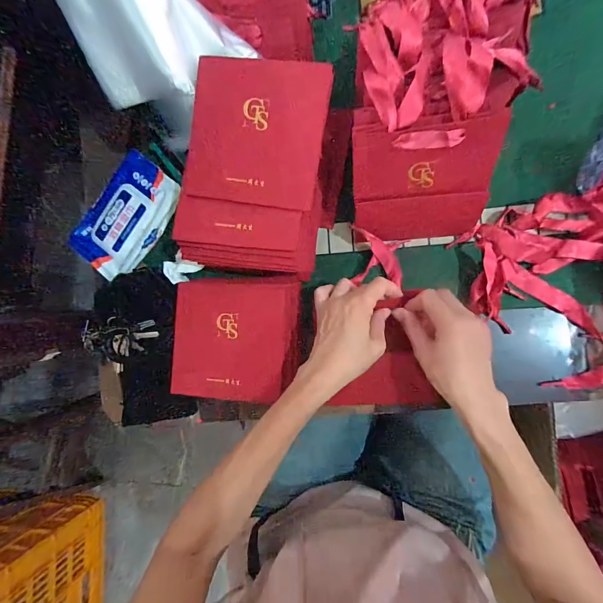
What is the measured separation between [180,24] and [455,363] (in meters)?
0.424

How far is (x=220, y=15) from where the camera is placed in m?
0.366

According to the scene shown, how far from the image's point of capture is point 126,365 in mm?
420

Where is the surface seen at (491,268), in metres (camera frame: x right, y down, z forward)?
(0.215, -0.037, 0.361)

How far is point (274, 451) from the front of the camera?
31.8 centimetres

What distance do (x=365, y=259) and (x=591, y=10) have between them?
1.378 feet

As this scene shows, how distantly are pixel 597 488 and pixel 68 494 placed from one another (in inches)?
48.39

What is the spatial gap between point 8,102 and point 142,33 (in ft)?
0.524

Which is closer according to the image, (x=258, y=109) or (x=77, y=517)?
(x=258, y=109)

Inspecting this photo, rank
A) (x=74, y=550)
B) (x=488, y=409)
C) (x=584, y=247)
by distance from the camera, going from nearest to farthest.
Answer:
(x=488, y=409), (x=584, y=247), (x=74, y=550)

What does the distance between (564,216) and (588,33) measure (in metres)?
0.252

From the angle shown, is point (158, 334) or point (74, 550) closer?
point (158, 334)

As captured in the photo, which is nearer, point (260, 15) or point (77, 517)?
point (260, 15)

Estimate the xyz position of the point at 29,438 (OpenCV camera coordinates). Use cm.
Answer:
(-66.1, 33.4, 77.6)

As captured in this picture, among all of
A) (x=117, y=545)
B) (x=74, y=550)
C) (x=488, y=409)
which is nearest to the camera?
(x=488, y=409)

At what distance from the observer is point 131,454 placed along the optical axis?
3.106ft

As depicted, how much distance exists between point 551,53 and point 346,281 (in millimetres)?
433

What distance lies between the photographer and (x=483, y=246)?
359mm

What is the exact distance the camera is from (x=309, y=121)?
1.161ft

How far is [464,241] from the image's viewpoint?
38.7 centimetres

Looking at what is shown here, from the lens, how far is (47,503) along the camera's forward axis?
802 mm

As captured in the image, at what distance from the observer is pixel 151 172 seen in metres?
0.438

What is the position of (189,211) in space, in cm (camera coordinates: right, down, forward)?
(-12.4, -9.9, 35.3)
